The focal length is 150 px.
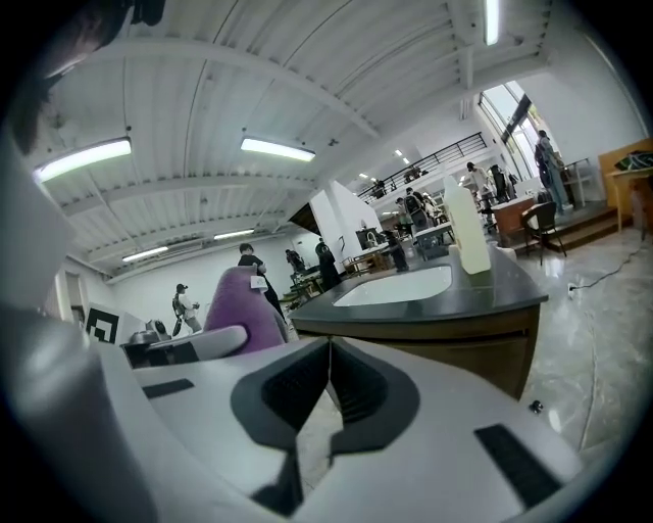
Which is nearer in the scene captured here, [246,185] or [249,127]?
[249,127]

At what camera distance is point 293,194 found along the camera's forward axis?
4121 mm

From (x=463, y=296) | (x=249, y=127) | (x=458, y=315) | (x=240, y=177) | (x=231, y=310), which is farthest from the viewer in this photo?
(x=240, y=177)

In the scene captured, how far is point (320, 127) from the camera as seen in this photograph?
6.739 ft

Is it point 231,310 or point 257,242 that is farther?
point 257,242

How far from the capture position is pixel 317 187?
12.301ft

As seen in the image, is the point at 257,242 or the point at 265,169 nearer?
the point at 265,169

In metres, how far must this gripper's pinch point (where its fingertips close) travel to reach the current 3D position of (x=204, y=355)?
0.115

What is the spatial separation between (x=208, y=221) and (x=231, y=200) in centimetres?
101.0

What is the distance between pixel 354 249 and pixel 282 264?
8.593ft

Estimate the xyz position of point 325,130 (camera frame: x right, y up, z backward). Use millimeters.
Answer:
(-62, 2240, -2162)

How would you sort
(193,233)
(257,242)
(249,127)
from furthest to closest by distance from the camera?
(257,242) > (193,233) > (249,127)

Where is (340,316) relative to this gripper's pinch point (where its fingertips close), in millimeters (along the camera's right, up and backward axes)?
(41, -120, -370)

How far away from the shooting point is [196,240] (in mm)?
3580

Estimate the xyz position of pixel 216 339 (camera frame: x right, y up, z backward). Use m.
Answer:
(-0.111, -0.076, -0.122)

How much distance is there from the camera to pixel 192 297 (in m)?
3.380

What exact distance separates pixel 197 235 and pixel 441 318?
5311 mm

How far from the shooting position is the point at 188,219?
2.820 m

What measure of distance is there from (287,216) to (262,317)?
16.901 ft

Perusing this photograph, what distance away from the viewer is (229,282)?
0.164m

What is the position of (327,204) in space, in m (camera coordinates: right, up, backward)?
(-0.074, 1.635, -4.267)

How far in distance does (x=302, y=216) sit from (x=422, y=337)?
17.435ft

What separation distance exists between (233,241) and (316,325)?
489.3 centimetres

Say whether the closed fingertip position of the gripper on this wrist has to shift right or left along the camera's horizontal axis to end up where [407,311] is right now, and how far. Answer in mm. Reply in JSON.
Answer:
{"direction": "right", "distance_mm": 195}

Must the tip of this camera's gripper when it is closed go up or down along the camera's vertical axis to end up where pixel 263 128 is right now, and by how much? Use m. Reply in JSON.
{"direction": "up", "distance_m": 1.940}

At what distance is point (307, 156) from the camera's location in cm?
224.8

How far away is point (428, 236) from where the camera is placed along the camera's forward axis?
2573mm
